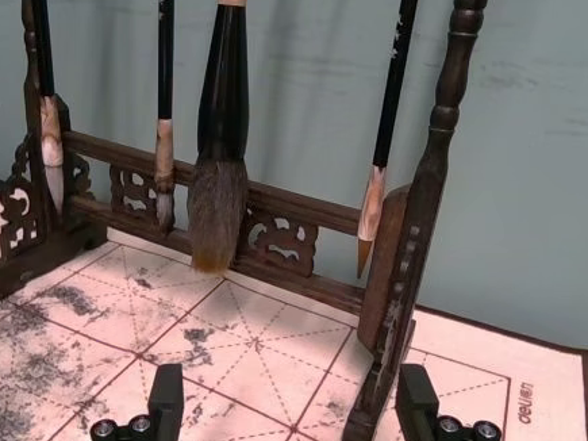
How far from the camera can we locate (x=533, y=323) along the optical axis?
1.238ft

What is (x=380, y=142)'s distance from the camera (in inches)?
9.57

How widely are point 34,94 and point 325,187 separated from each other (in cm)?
20.8

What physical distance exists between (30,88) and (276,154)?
17.5 centimetres

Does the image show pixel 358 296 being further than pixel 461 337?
No

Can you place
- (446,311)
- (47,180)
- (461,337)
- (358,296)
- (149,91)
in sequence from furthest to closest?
(149,91)
(446,311)
(461,337)
(47,180)
(358,296)

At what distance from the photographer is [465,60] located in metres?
0.224

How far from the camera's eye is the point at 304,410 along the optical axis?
29.1cm

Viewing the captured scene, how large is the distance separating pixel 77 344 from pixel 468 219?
26.6cm

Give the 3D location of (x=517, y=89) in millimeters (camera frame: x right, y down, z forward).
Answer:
(135, -80, 329)

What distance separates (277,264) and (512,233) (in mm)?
165

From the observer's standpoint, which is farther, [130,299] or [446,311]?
[446,311]

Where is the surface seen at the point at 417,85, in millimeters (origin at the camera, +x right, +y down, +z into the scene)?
(80, -88, 349)

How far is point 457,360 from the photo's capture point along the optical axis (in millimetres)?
340

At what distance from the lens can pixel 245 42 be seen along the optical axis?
253 mm

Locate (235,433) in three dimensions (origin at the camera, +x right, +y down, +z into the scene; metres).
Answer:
(-0.030, 0.109, 0.272)

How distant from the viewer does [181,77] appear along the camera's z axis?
0.411 meters

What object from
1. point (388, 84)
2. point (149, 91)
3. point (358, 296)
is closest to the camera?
point (388, 84)

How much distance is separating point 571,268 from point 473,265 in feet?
0.196

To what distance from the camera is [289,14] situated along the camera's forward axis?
1.183ft

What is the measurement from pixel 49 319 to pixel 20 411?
3.05 inches

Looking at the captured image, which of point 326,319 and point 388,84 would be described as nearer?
point 388,84

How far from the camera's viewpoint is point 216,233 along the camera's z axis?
0.280 meters
